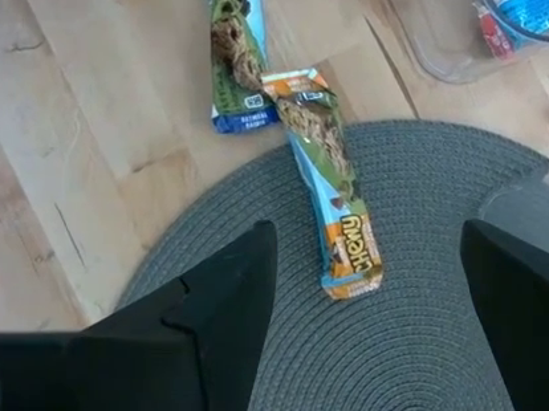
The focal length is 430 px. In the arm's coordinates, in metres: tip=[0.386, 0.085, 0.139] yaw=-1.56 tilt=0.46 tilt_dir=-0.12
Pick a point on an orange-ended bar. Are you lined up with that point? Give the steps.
Orange-ended bar: pixel (336, 211)
Where the gripper would land: (344, 227)
Error right in the picture ≈ -0.005 m
Error up in the picture ≈ 0.009 m
Picture right, in the arm's axes = (cos(yaw), sin(yaw)) = (cos(-1.56), sin(-1.56)) = (0.011, -1.000)
Picture up, in the arm's axes = (-sin(yaw), cos(yaw)) = (1.000, 0.011)
Move = error right × picture right + error up × picture up = -0.005 × (0.011, -1.000) + 0.009 × (1.000, 0.011) = (0.009, 0.005) m
New position = tip + move = (0.386, 0.085) + (0.009, 0.005) = (0.395, 0.090) m
Distance to move = √(0.009² + 0.005²) = 0.010 m
Lined up (within 0.02 m)? 0.010 < 0.02, so yes
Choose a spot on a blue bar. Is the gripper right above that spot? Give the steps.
Blue bar: pixel (234, 32)
Where the gripper would land: (344, 227)
Error right in the picture ≈ -0.063 m
Error up in the picture ≈ 0.109 m
Picture right, in the arm's axes = (cos(yaw), sin(yaw)) = (cos(-1.56), sin(-1.56)) = (0.011, -1.000)
Picture up, in the arm's axes = (-sin(yaw), cos(yaw)) = (1.000, 0.011)
Move = error right × picture right + error up × picture up = -0.063 × (0.011, -1.000) + 0.109 × (1.000, 0.011) = (0.108, 0.064) m
New position = tip + move = (0.386, 0.085) + (0.108, 0.064) = (0.494, 0.149) m
Distance to move = √(0.108² + 0.064²) = 0.126 m
Lined up (within 0.02 m)? 0.126 ≥ 0.02, so no
